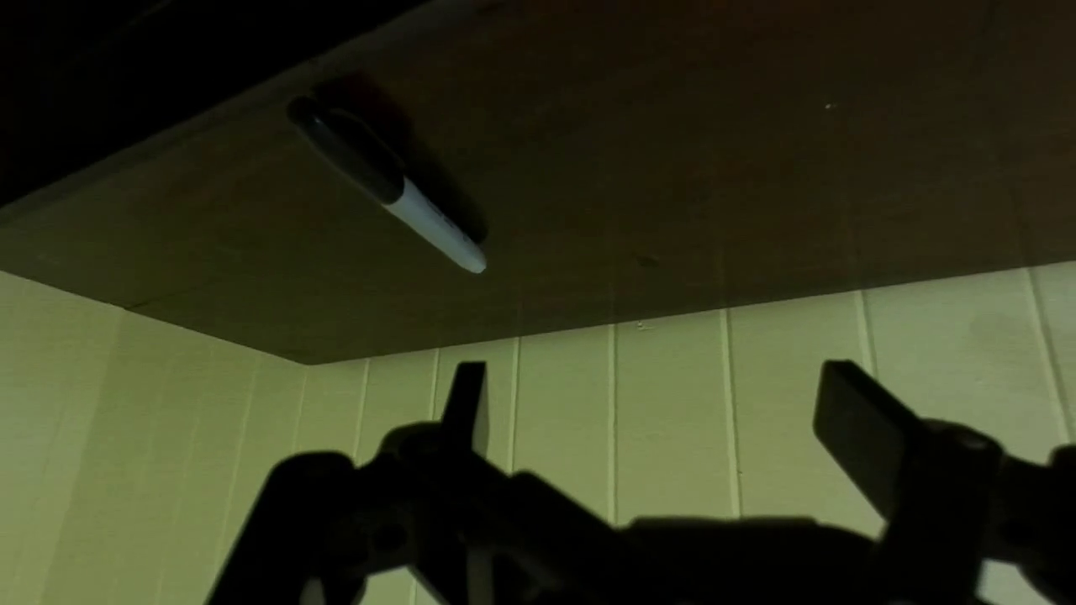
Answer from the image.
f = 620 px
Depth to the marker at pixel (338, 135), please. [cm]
21.4 cm.

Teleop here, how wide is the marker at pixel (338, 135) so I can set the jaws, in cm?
1.6 cm.

